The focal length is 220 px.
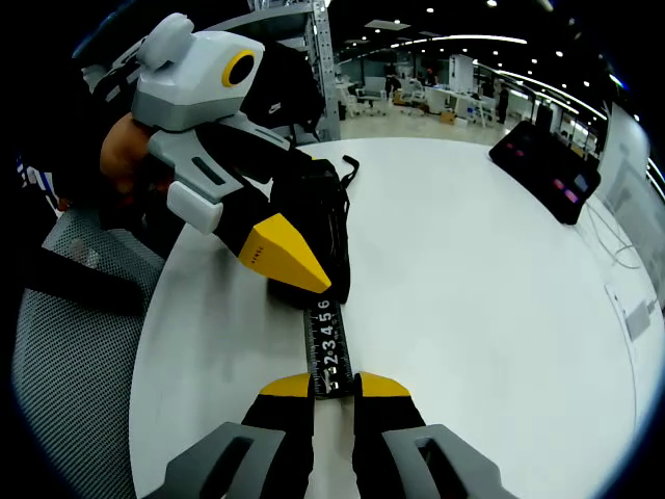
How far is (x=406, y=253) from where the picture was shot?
0.19m

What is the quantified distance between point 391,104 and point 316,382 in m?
4.75

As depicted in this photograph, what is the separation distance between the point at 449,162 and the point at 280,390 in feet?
1.27

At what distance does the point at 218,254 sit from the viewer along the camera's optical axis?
22.2cm

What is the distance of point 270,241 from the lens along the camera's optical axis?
10.7 cm

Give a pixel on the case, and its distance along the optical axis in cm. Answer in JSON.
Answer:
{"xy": [313, 230], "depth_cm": 13.4}

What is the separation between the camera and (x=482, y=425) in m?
0.09

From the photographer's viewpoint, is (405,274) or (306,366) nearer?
(306,366)

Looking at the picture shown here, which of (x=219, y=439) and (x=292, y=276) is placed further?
(x=292, y=276)

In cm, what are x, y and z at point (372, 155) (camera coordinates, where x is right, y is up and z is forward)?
(6.5, 18.6, 33.6)

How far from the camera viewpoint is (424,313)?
0.492ft

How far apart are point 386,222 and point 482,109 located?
4.81 metres

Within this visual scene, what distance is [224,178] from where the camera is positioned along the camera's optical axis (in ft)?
0.33

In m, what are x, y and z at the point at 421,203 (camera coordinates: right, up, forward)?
(0.100, 0.072, 0.233)

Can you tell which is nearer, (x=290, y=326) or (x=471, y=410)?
(x=471, y=410)

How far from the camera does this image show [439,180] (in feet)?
0.87

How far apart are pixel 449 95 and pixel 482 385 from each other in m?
4.53

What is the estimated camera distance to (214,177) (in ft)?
0.31

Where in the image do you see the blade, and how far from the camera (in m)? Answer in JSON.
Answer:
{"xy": [327, 348], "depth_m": 0.118}
